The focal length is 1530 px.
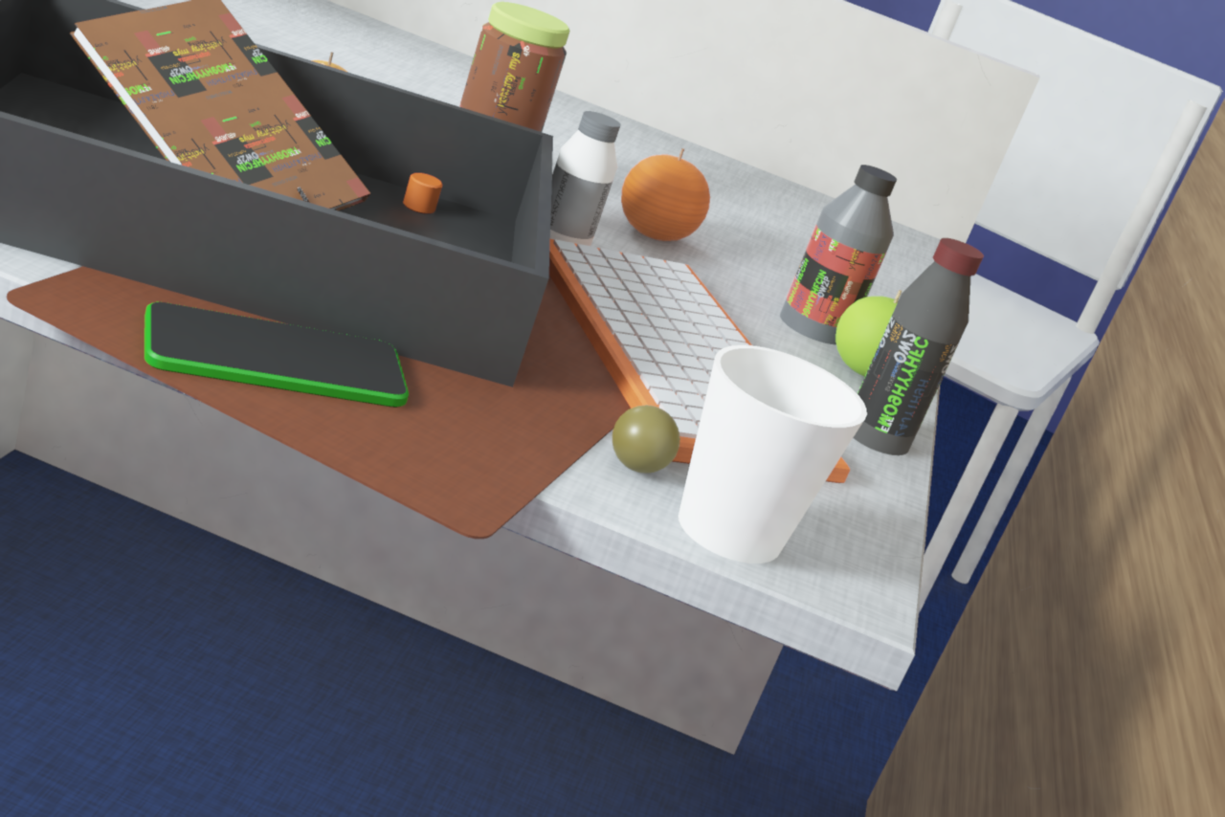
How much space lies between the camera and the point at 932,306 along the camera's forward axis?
3.261 feet

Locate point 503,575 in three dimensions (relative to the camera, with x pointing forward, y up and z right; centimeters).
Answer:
(184.2, -20.1, -13.1)

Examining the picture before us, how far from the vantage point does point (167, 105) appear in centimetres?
99.3

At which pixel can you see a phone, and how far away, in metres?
[273, 355], 0.856 metres

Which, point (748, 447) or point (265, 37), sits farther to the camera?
point (265, 37)

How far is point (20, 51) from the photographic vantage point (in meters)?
1.117

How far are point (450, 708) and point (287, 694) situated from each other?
0.189 metres

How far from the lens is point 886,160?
1.560m

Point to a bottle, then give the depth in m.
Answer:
[584, 179], 1.152 m

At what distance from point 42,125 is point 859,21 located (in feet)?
2.934

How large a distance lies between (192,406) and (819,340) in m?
0.948

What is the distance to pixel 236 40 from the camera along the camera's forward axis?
1.064m

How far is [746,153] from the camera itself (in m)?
1.590

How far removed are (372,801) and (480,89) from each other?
2.523 ft

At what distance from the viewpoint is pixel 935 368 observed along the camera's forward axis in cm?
101.1

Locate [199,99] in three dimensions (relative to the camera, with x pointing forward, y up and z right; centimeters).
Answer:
(101.4, 20.6, -27.4)

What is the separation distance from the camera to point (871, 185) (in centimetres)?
115.0

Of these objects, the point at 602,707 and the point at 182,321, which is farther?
the point at 602,707

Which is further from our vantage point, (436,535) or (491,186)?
(436,535)
